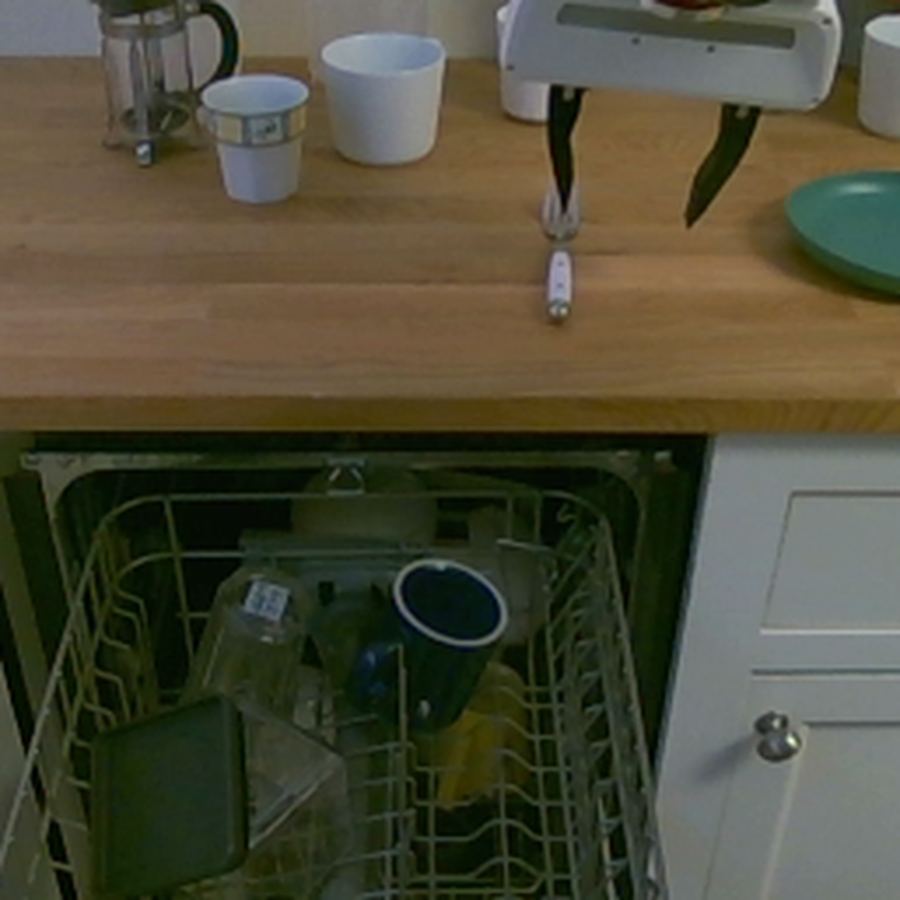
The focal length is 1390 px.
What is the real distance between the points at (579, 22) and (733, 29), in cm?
9.0
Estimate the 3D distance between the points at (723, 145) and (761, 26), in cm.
8.3
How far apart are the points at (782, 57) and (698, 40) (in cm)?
5.1
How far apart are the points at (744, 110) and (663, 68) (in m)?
0.06
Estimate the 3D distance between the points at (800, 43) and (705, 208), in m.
0.13
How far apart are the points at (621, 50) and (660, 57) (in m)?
0.02
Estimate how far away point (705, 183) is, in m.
0.90
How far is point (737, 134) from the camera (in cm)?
86.9
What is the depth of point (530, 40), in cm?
82.5
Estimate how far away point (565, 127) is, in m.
0.88
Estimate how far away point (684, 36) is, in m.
0.82
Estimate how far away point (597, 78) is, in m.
0.84
